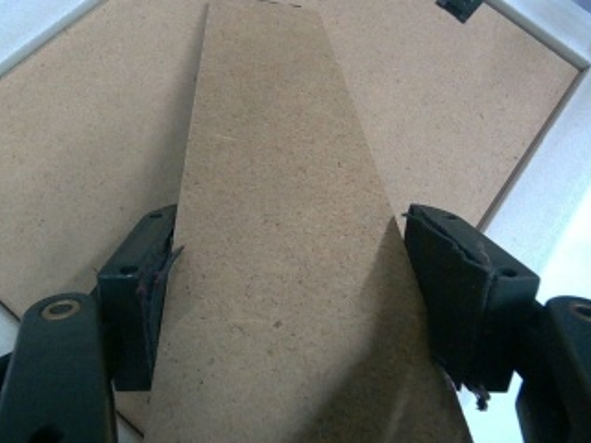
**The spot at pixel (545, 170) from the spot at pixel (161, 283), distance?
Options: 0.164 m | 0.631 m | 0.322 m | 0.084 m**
0.164 m

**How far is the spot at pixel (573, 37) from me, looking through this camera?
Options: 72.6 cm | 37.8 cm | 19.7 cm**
19.7 cm

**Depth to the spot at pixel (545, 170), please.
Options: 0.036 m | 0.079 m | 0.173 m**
0.173 m

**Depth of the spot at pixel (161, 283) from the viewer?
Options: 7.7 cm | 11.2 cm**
7.7 cm

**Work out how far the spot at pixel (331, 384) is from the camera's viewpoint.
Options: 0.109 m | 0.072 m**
0.072 m

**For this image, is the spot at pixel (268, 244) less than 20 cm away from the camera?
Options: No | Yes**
Yes

